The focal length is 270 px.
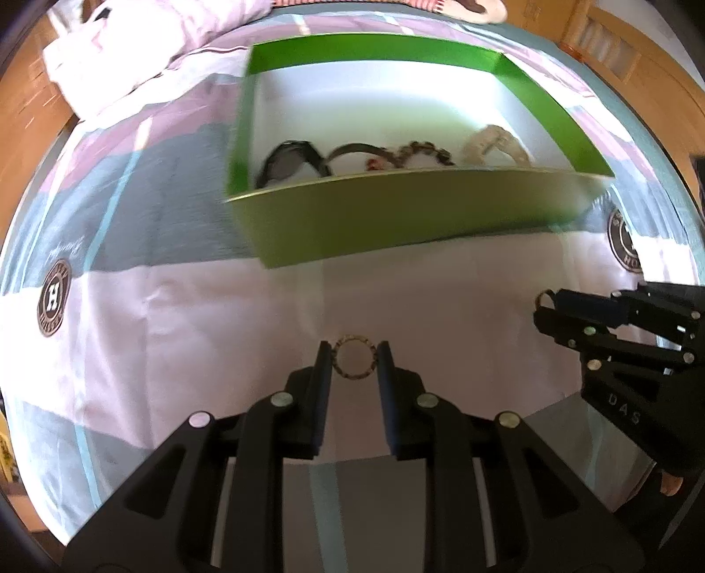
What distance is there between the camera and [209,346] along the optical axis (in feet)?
0.473

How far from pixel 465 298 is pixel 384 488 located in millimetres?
126

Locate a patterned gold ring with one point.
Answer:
[354, 341]

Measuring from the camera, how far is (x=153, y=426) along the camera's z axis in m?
0.121

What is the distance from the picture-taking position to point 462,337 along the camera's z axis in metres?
0.153

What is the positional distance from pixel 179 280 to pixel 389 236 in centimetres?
14.2

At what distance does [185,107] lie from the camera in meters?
0.229

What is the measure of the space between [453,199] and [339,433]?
0.140 m

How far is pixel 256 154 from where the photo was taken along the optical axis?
0.566 feet

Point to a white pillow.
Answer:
[131,39]

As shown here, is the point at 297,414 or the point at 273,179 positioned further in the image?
the point at 273,179

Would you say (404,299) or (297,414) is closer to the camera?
(297,414)

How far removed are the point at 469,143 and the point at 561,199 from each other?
85 millimetres

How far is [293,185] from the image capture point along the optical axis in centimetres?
10.2

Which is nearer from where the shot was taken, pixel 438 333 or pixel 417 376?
pixel 417 376

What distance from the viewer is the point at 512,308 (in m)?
0.161

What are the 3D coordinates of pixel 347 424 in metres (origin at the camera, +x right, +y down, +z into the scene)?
(-0.003, 0.079, 0.133)

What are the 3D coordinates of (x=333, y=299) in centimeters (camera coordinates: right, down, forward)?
(-1.1, 1.1, 15.9)

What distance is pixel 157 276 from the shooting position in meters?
0.158
